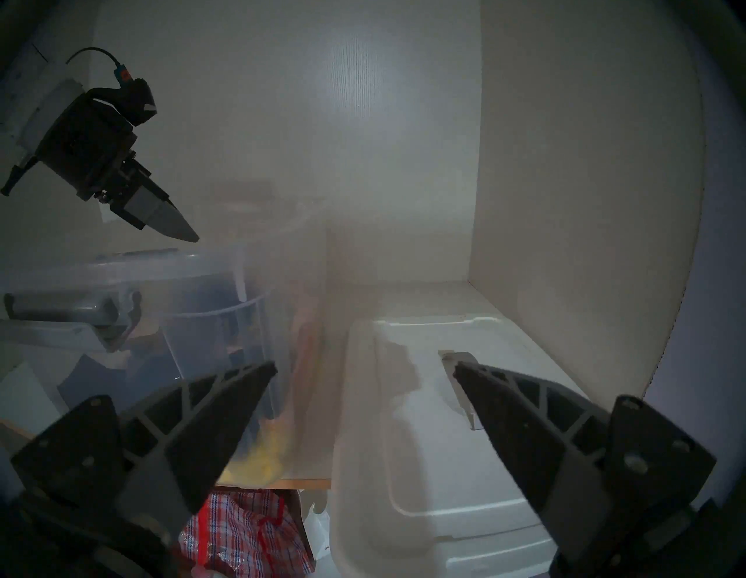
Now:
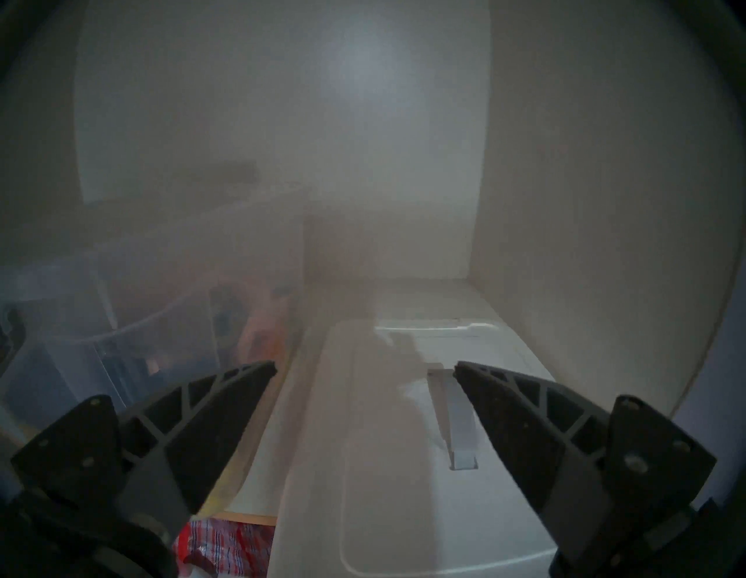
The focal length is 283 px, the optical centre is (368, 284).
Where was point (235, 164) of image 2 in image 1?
[255, 179]
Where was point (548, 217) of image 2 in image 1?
[540, 222]
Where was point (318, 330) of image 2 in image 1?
[339, 327]
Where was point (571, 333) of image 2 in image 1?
[563, 320]
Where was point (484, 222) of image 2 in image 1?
[483, 229]
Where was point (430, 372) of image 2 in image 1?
[445, 357]
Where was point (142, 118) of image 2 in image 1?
[164, 135]
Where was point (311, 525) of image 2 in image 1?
[362, 478]
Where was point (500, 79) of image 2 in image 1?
[495, 101]
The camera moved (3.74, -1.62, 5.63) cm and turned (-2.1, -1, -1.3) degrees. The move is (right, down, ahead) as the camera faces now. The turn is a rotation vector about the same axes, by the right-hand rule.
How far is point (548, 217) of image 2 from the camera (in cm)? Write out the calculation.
Same point in image 1: (540, 222)
Lens distortion: too large to triangulate
Depth ≈ 36.5 cm
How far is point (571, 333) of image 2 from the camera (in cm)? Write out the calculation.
Same point in image 1: (563, 320)
Lens distortion: too large to triangulate
Depth ≈ 32.3 cm
